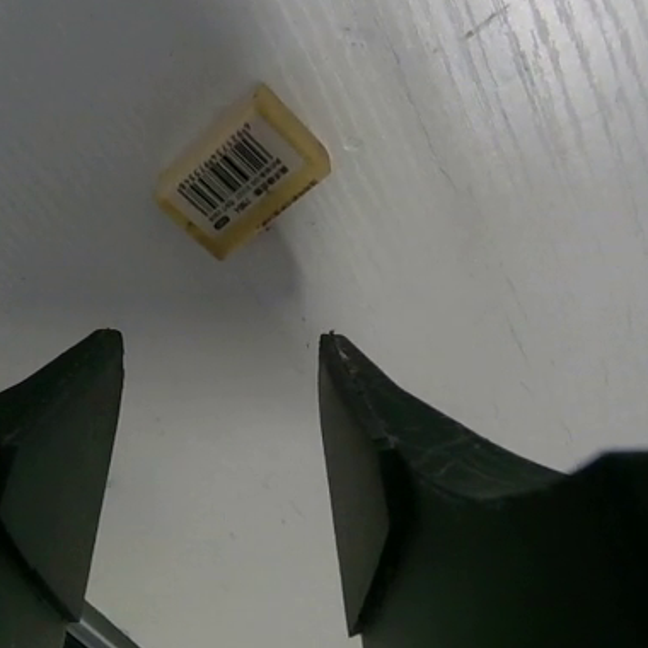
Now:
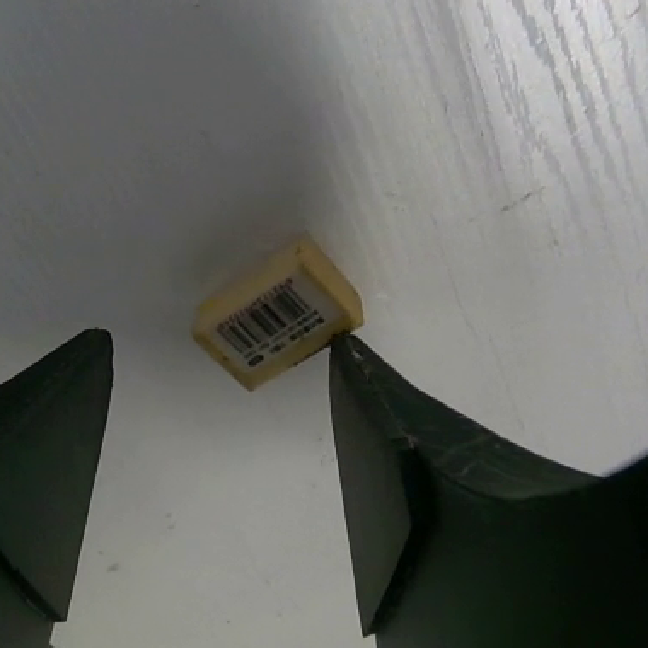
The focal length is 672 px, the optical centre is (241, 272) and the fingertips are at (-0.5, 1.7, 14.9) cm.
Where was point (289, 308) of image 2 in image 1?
[251, 158]
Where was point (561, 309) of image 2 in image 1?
[540, 146]
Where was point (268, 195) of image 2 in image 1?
[219, 42]
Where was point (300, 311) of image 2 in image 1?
[262, 160]
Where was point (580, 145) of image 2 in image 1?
out of view
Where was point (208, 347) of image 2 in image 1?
[172, 212]
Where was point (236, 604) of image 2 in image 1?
[237, 512]
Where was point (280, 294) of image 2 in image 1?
[239, 142]
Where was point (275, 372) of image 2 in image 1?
[243, 235]
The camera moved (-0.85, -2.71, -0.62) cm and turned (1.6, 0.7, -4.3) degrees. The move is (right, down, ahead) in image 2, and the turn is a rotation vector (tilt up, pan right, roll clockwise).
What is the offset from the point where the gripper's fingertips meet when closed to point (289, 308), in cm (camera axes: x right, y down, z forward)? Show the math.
Same point in image 1: (251, 158)
Lens distortion: small
Corrected for the turn = (251, 158) rotated by (-1.6, -0.7, 4.3) degrees = (251, 178)
Parallax in y = 178 - 308 = -130 px
Pixels from centre = 178 - 272 = -94 px
Depth = (focal length * move down - pixels from centre * move ahead) / parallax = (672 * (-2.71) - (-94) * (-0.62)) / (-130) = (-1821.12 - 58.28) / (-130) = -1879.4 / (-130) = 14.5 cm
Right of the camera = (x - centre x) * depth / focal length = (289 - 241) * 14.5 / 672 = 1.0 cm
Down from the camera = (y - centre y) * depth / focal length = (308 - 272) * 14.5 / 672 = 0.8 cm
From the fingertips = (right, down, depth) - fingertips = (1.0, 0.8, 14.5) - (-0.5, 1.7, 14.9) = (1.5, -0.9, -0.4) cm
Between the fingers? yes
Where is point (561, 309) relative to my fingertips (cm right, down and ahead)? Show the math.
Same point in image 1: (540, 146)
Lens distortion: small
Corrected for the turn = (540, 146) rotated by (-1.6, -0.7, 4.3) degrees = (537, 188)
Parallax in y = 188 - 309 = -121 px
Pixels from centre = 188 - 272 = -84 px
Depth = (focal length * move down - pixels from centre * move ahead) / parallax = (672 * (-2.71) - (-84) * (-0.62)) / (-121) = (-1821.12 - 52.08) / (-121) = -1873.2 / (-121) = 15.5 cm
Right of the camera = (x - centre x) * depth / focal length = (561 - 241) * 15.5 / 672 = 7.4 cm
Down from the camera = (y - centre y) * depth / focal length = (309 - 272) * 15.5 / 672 = 0.9 cm
From the fingertips = (right, down, depth) - fingertips = (7.4, 0.9, 15.5) - (-0.5, 1.7, 14.9) = (7.9, -0.8, 0.6) cm
Between the fingers? no
